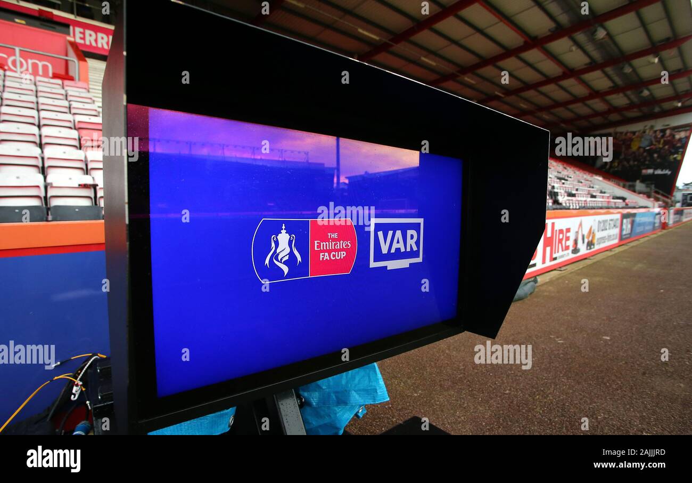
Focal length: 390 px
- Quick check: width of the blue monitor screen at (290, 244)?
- It's about 0.466 m across.
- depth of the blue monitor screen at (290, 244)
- Roughly 0.598 m from the viewpoint.
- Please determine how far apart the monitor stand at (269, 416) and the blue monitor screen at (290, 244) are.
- Approximately 0.282 m.
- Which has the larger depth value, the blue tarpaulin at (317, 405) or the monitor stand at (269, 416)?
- Probably the blue tarpaulin.
